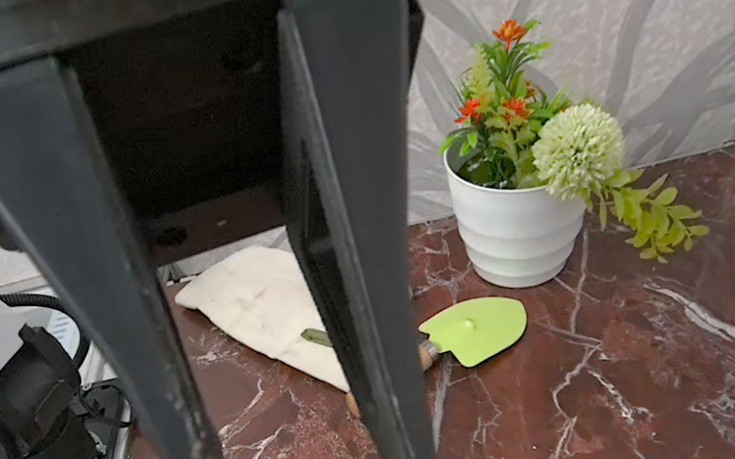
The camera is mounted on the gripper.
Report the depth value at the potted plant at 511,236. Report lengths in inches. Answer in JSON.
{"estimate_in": 21.5}
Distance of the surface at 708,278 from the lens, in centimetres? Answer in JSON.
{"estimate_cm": 56.6}
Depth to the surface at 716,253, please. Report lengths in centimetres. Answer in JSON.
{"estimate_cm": 58.9}
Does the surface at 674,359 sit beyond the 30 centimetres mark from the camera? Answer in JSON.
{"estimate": true}
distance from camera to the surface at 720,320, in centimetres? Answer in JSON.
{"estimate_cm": 52.7}
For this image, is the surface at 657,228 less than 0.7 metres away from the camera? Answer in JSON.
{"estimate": true}
